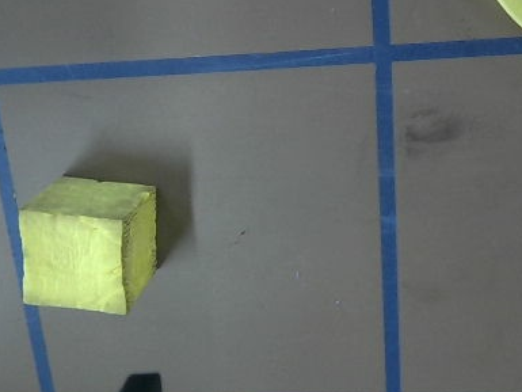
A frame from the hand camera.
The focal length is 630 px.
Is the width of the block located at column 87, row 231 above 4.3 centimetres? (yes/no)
yes
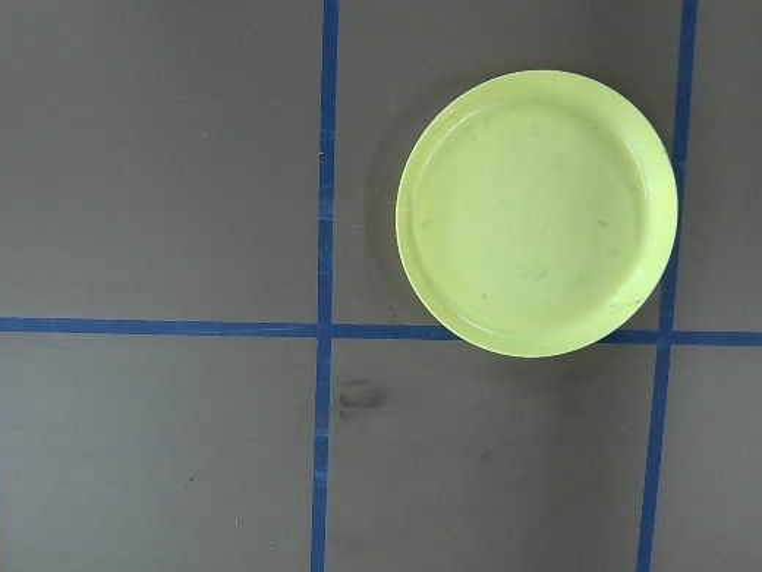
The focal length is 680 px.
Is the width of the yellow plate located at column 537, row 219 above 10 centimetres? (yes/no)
yes
